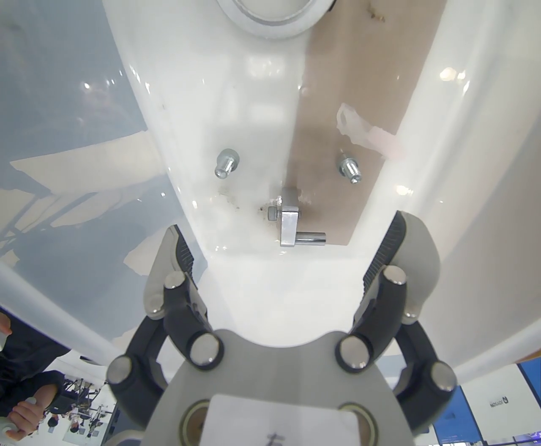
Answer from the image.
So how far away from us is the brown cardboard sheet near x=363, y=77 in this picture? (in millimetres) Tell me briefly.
The range from the camera to the brown cardboard sheet near x=363, y=77 is 98 millimetres.
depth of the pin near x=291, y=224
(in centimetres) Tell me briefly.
The estimated depth of the pin near x=291, y=224 from the camera is 13.7 centimetres.
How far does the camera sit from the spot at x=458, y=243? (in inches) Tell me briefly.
The distance from the camera to the spot at x=458, y=243 is 7.1 inches.
